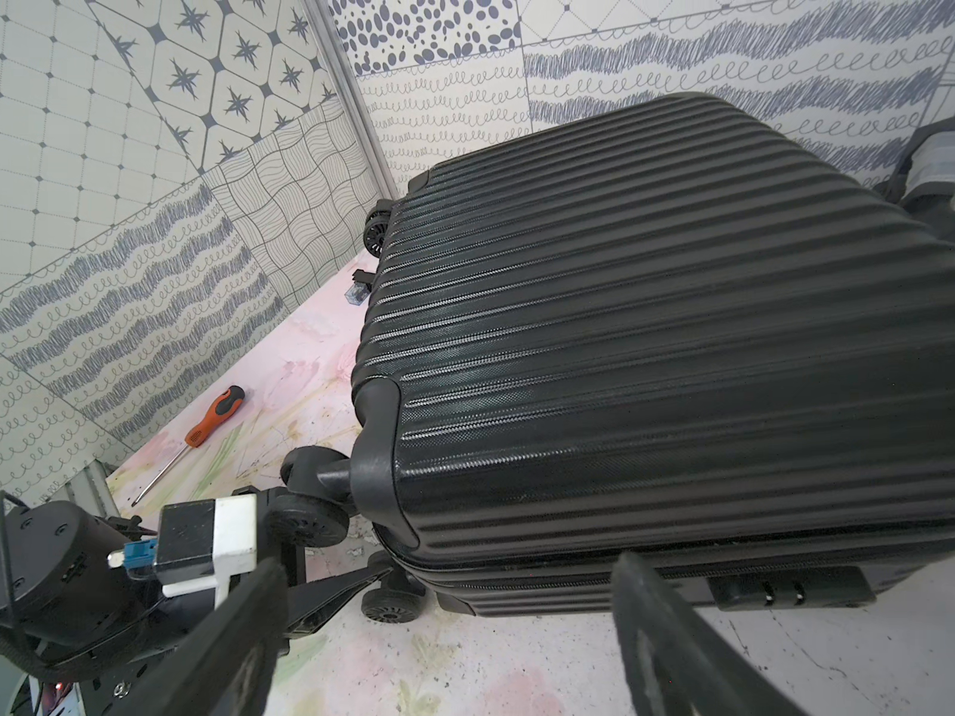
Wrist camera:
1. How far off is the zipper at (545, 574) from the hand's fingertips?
16.1cm
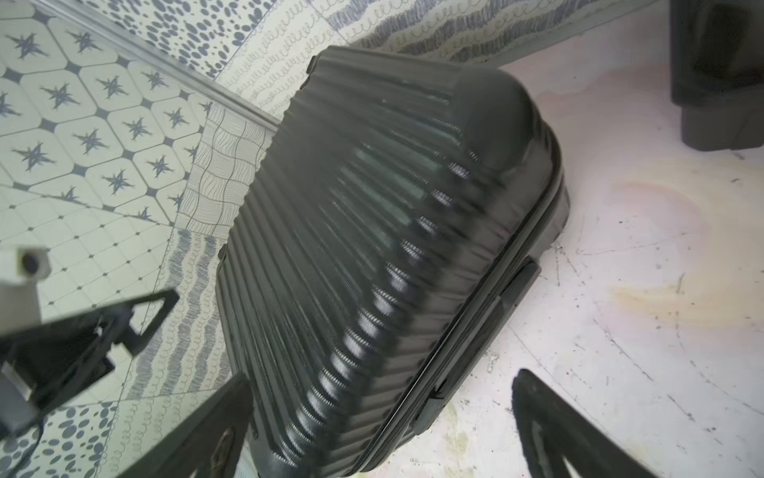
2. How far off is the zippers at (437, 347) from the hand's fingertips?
15.1cm
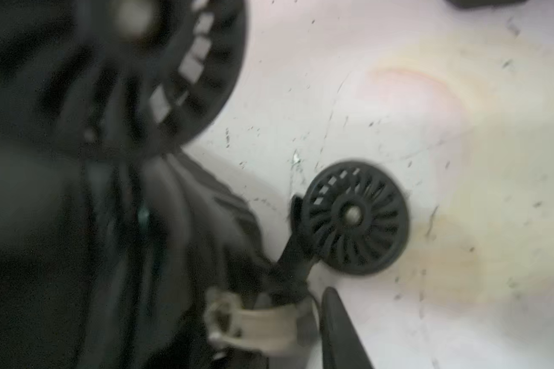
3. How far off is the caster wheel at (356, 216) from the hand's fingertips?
7.0cm
